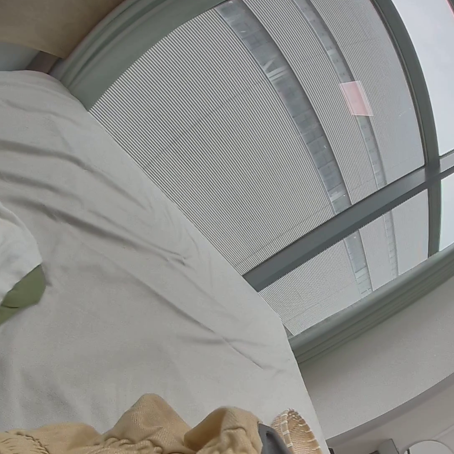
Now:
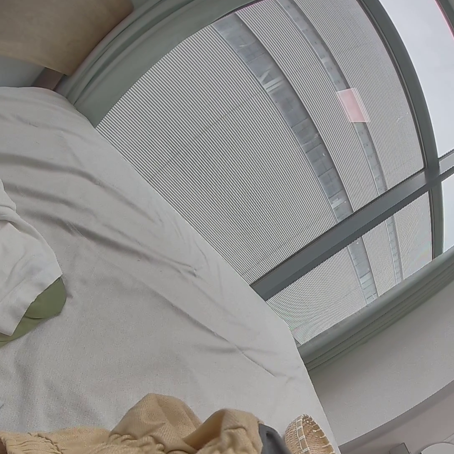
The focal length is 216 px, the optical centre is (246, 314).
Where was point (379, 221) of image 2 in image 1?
[376, 215]
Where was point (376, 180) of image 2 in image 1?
[377, 175]
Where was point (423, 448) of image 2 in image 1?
[411, 444]
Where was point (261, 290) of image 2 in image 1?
[254, 281]
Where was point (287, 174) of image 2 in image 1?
[284, 164]
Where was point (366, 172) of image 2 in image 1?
[366, 166]
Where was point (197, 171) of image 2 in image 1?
[192, 158]
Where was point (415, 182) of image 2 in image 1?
[415, 179]
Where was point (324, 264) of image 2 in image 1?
[318, 257]
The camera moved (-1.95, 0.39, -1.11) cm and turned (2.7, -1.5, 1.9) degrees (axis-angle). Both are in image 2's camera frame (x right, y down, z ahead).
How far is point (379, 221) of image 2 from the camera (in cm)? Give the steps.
Match in image 1: (376, 215)
Lens distortion: too large to triangulate
Depth by eye ≈ 122.5 cm
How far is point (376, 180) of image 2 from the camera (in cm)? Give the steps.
Match in image 1: (377, 175)
Lens distortion: too large to triangulate
Depth by eye ≈ 116.8 cm
